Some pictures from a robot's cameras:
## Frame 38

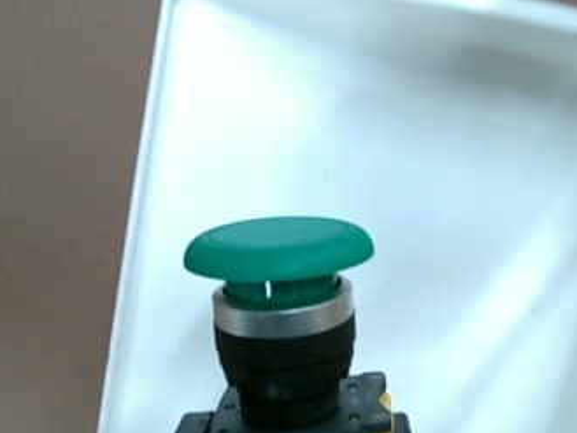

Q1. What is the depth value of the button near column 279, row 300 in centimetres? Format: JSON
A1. {"value_cm": 13.1}

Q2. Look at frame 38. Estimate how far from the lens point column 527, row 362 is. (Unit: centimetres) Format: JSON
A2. {"value_cm": 23.6}

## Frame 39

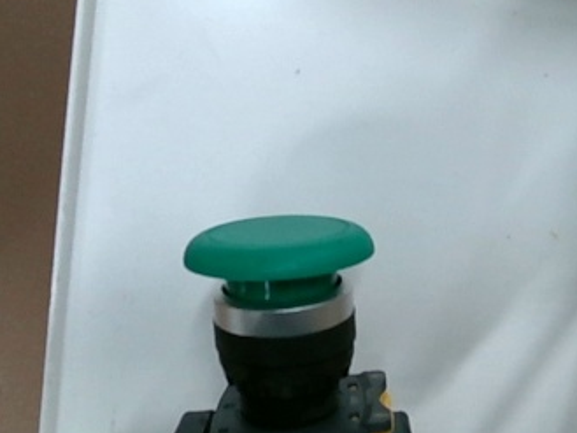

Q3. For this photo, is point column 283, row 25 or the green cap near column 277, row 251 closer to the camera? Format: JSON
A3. {"value": "green cap near column 277, row 251"}

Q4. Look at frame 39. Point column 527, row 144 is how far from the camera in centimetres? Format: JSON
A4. {"value_cm": 18.5}

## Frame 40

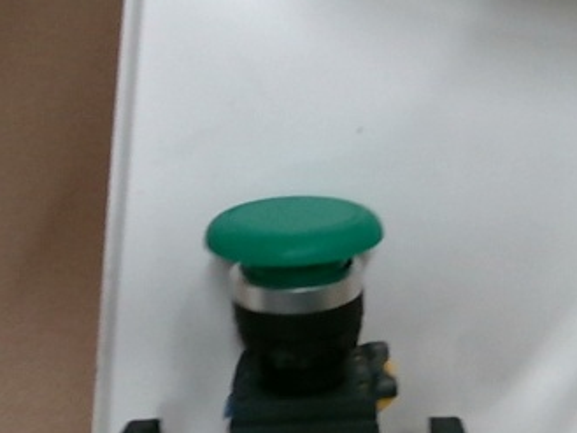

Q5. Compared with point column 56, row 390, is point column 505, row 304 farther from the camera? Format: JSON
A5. {"value": false}

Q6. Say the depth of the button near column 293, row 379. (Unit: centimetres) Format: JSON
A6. {"value_cm": 15.3}

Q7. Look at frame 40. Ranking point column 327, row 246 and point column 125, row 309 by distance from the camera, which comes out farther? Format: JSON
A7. {"value": "point column 125, row 309"}

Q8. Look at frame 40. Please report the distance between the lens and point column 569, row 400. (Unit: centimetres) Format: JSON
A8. {"value_cm": 18.1}

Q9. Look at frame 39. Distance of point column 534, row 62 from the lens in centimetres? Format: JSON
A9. {"value_cm": 18.0}

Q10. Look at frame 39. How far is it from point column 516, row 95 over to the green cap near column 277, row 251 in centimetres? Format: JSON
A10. {"value_cm": 9.1}

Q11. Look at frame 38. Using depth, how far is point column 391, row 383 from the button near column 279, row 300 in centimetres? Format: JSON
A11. {"value_cm": 12.1}

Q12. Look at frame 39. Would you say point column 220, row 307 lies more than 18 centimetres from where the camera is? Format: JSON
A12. {"value": false}

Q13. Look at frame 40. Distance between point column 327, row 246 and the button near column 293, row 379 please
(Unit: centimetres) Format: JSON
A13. {"value_cm": 3.2}

